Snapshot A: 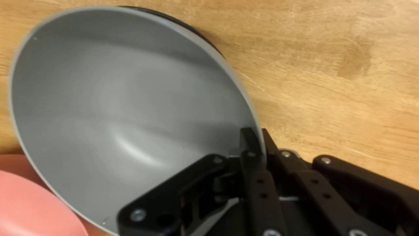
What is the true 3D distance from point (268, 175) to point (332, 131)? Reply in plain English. It comes to 18.6 cm.
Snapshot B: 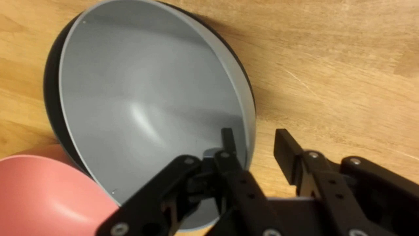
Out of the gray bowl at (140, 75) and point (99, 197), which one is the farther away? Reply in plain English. The farther one is point (99, 197).
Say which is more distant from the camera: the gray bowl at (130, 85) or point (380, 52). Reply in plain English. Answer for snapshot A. Point (380, 52) is further.
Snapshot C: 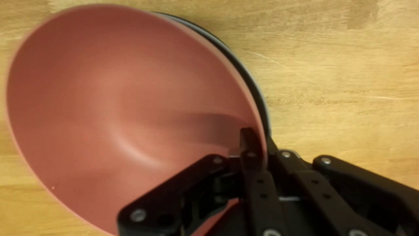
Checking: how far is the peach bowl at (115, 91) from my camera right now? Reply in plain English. It's about 19.2 cm away.
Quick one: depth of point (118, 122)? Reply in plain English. 20.8 cm.
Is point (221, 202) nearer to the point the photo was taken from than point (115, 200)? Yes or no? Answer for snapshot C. yes
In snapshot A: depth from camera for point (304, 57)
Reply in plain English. 22.8 cm or so.
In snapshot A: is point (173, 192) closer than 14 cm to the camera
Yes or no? yes
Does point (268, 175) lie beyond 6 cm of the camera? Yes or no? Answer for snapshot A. yes
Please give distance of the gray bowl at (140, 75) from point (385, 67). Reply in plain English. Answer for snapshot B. roughly 22.0 cm
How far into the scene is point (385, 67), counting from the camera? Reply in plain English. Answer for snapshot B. 21.2 cm from the camera.
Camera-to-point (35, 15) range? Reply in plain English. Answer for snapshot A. Maybe 21.5 cm.
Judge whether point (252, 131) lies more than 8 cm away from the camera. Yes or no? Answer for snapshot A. yes
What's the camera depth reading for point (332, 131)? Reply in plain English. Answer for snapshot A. 25.4 cm or so.
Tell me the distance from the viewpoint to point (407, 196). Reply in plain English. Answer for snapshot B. Depth: 9.5 cm.
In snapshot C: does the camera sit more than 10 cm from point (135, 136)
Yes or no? yes
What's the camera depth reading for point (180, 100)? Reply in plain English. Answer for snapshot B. It's 23.3 cm away.
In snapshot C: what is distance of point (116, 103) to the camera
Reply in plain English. Somewhere near 19.9 cm.
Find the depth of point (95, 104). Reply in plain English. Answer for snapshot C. About 19.5 cm.
